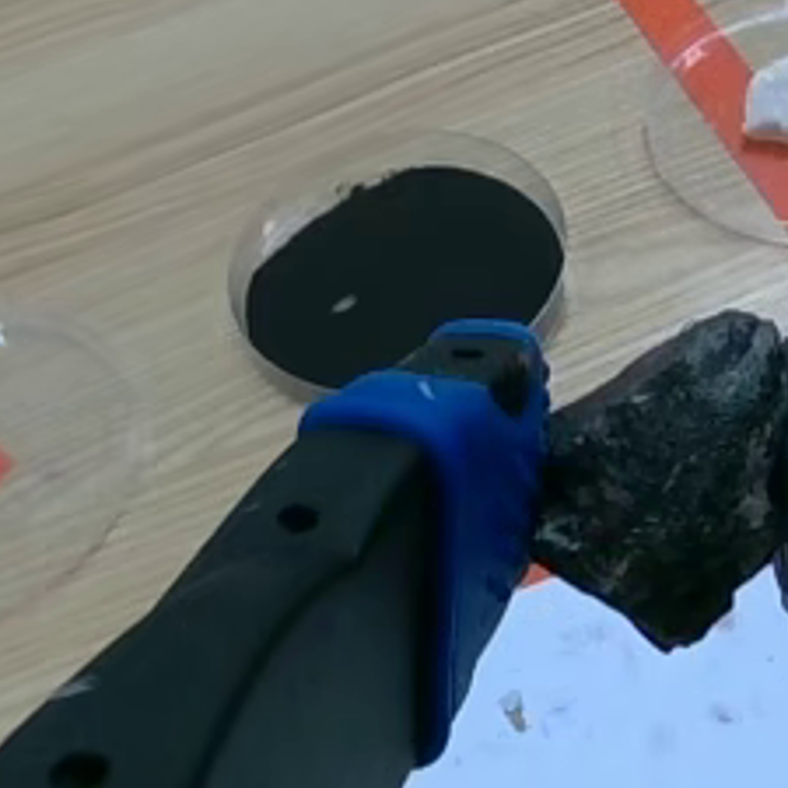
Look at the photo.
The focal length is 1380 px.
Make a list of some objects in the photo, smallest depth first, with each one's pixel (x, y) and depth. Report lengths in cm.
- blue object: [488, 464], 11.9 cm
- black powder: [408, 253], 35.8 cm

